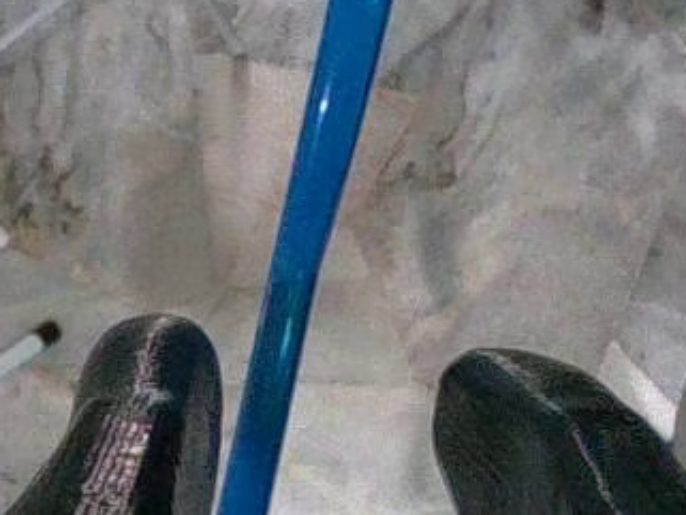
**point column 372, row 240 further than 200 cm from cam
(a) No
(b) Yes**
(a)

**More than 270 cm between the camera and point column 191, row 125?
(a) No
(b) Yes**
(a)

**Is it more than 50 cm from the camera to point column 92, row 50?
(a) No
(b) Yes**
(b)

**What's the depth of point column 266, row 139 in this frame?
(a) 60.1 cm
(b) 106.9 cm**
(b)

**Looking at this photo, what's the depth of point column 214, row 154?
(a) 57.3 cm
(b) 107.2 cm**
(b)

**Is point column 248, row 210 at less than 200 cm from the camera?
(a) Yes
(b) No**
(a)

